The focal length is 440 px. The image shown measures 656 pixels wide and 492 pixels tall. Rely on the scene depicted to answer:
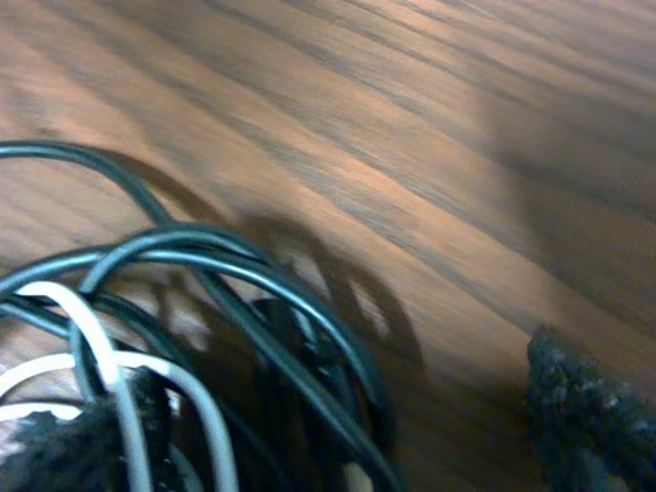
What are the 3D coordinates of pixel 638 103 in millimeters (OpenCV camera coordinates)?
(80, -37, 112)

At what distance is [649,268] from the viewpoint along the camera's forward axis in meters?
0.102

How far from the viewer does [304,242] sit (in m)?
0.111

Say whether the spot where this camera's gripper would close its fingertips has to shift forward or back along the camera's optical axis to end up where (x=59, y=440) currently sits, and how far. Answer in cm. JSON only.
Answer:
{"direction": "back", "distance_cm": 2.7}

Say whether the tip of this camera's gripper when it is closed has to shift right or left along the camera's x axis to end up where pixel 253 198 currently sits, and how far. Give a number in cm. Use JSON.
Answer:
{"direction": "left", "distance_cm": 2.0}

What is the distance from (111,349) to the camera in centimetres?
8.6

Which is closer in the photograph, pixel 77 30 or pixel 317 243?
pixel 317 243

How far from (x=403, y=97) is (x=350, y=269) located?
49 mm

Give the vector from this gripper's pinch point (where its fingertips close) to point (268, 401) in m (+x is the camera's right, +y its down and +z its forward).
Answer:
(-0.014, 0.000, 0.005)

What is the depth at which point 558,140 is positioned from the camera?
0.111 metres

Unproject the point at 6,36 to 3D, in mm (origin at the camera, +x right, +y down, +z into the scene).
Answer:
(-100, -65, 137)

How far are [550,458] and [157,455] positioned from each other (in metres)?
0.075

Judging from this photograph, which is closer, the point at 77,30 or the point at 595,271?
the point at 595,271

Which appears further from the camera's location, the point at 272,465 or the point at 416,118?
the point at 416,118

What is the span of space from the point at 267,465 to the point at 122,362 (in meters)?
0.038

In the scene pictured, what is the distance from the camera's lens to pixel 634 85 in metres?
0.113

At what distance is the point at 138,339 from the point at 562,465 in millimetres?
93

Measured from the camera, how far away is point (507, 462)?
9.5 cm

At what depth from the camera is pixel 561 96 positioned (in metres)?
0.114

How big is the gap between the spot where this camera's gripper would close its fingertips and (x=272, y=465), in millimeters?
18

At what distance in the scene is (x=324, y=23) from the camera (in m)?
0.127

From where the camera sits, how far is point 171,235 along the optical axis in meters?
0.095

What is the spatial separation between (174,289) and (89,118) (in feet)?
0.190

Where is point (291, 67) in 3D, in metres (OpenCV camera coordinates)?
(-0.010, -0.050, 0.124)

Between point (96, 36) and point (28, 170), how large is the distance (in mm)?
46
